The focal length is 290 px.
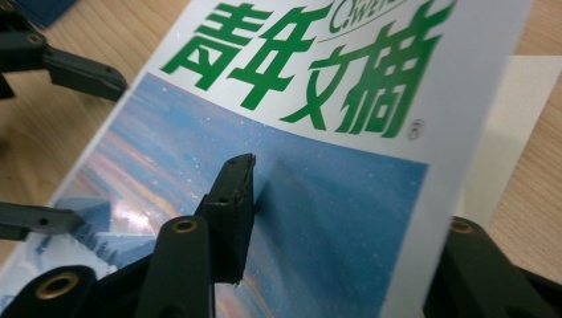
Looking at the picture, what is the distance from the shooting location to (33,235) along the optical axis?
0.14 m

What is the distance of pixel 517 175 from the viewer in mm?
116

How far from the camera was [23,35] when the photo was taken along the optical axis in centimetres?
15.0

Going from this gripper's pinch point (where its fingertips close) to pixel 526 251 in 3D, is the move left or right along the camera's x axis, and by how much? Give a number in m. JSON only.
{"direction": "right", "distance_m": 0.085}

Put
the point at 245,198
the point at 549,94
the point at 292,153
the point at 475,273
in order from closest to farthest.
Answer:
the point at 475,273, the point at 245,198, the point at 292,153, the point at 549,94

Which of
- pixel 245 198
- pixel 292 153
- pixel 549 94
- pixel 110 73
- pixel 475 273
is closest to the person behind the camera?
pixel 475 273

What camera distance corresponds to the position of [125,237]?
11.2 centimetres

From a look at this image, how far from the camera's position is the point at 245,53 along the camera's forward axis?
139 millimetres

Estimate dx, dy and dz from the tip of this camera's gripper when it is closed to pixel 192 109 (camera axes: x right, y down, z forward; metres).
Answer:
(-0.050, -0.032, 0.022)

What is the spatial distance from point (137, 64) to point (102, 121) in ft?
0.14

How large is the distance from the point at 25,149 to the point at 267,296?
0.638 feet

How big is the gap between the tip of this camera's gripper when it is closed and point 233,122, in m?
0.04

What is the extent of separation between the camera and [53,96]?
0.19 m

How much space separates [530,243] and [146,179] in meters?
0.16

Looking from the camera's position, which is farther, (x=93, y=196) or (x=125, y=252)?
(x=93, y=196)

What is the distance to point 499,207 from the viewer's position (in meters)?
0.12

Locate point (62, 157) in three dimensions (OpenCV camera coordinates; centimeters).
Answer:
(-13.4, -0.2, 17.7)

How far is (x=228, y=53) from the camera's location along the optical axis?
14.3cm

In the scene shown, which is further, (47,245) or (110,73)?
(110,73)

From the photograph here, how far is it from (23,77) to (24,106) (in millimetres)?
26

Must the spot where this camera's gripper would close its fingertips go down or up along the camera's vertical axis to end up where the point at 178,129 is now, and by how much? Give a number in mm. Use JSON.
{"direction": "up", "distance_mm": 22}

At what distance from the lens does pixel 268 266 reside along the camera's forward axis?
92 mm

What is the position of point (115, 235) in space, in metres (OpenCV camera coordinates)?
(-0.065, 0.030, 0.114)

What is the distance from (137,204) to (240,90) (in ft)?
0.21

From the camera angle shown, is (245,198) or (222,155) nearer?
(245,198)

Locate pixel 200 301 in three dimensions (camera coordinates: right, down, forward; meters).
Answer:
(-0.013, 0.024, 0.048)
